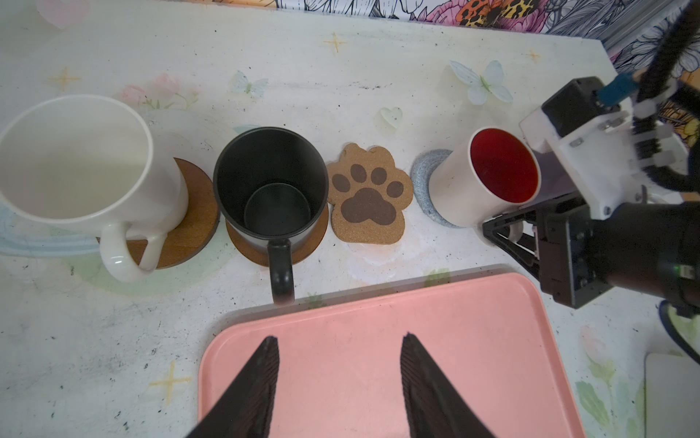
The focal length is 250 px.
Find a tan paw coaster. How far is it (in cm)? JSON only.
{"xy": [369, 197], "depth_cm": 29.7}
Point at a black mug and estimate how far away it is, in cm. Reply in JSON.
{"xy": [270, 186], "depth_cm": 26.2}
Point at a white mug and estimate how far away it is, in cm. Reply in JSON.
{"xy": [72, 162], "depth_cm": 17.7}
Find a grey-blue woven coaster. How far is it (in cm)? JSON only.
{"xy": [423, 182], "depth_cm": 31.7}
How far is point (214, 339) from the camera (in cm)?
21.8
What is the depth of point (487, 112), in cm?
38.8
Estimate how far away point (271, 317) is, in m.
0.235
